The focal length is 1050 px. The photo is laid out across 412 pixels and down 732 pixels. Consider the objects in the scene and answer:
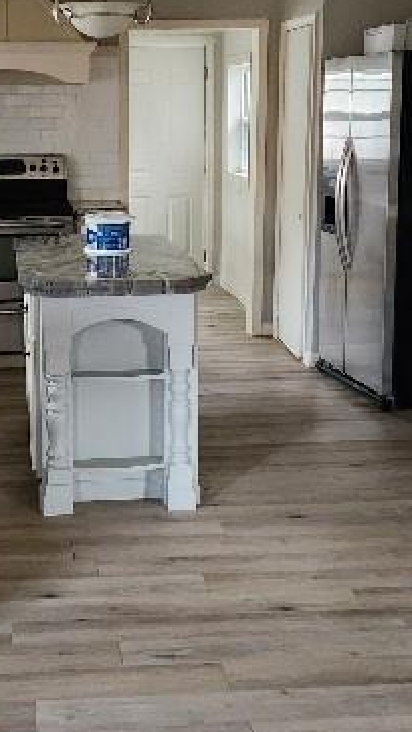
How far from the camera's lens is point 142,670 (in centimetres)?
295

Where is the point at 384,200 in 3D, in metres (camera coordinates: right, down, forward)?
(0.86, -0.81, 5.16)

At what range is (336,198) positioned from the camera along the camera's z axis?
18.4 feet

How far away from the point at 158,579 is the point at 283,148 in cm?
381

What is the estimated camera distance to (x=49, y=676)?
2.90 m

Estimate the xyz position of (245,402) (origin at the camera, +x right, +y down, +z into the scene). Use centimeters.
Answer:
(20, 18, 552)

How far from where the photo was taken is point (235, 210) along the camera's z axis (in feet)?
26.8

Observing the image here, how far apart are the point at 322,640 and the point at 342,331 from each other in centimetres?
286

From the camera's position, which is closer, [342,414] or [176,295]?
[176,295]

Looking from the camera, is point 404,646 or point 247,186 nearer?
point 404,646

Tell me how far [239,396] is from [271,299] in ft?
5.18

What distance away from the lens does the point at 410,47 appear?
4955 mm

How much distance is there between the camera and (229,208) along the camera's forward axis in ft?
27.6

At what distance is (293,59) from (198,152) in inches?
98.1

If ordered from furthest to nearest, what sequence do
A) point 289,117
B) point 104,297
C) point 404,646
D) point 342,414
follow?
point 289,117 → point 342,414 → point 104,297 → point 404,646

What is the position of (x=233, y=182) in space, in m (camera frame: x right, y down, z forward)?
(0.21, -1.44, 8.21)

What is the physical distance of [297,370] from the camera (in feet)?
20.4

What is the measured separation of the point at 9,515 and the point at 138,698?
135 centimetres

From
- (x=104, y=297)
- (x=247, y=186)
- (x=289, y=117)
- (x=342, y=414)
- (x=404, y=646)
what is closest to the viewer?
(x=404, y=646)

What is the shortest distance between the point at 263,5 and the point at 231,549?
4.09m

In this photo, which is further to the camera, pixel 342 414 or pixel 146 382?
pixel 342 414

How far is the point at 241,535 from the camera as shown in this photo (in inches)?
152

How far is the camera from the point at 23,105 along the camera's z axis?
6365mm
